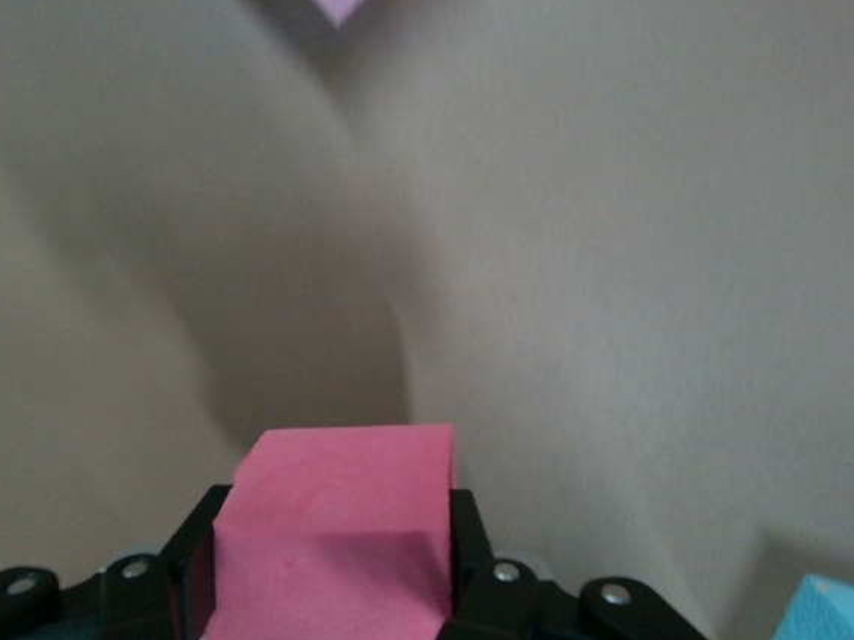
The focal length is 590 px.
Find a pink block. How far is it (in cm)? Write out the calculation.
Pixel: (333, 571)
Endpoints: (216, 547), (449, 547)
Size in the image = 449 − 216 = 233 px
True size ≈ 5.2 cm
Depth = focal length × true size / size in the image = 590 × 5.2 / 233 = 13.2 cm
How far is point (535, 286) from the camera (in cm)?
21.2
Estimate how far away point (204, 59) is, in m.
0.207
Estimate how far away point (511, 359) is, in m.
0.220
